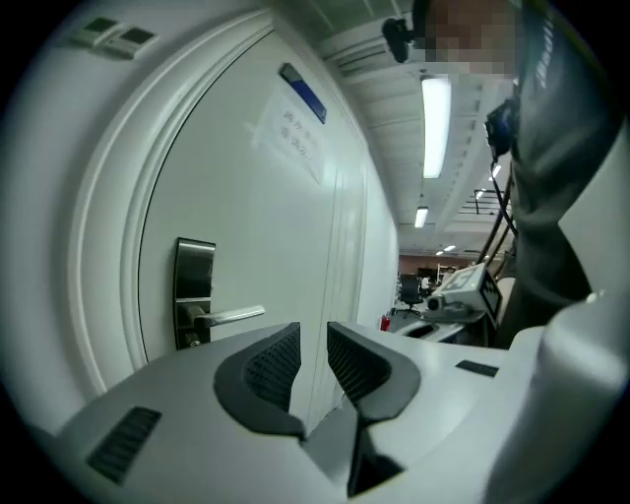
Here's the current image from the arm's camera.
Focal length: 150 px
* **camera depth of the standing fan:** not in the image
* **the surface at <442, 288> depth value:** 7.7 in
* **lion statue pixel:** not visible
